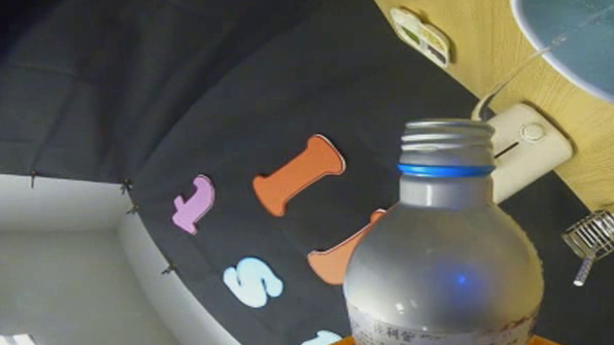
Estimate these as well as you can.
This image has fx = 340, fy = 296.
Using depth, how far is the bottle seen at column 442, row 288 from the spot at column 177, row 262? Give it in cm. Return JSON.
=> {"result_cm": 123.2}
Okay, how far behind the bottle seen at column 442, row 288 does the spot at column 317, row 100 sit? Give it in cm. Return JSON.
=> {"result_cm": 82.6}
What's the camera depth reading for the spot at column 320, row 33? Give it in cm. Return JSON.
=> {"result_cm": 89.0}
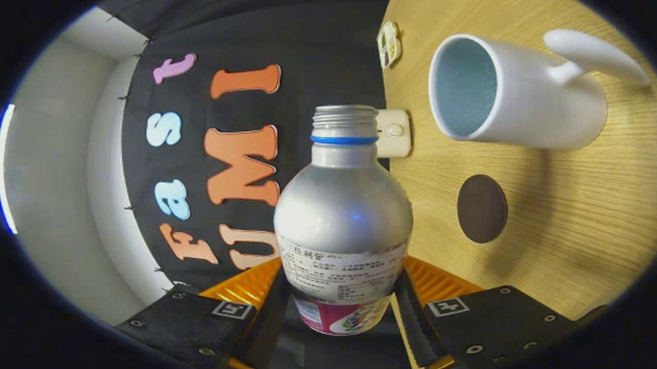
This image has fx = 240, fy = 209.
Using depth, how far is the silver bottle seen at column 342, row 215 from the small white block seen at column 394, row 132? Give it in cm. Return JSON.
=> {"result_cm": 38.0}
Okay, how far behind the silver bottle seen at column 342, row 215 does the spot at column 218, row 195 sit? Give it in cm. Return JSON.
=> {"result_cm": 77.1}
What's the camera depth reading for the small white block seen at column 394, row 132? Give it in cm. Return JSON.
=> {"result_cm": 42.5}
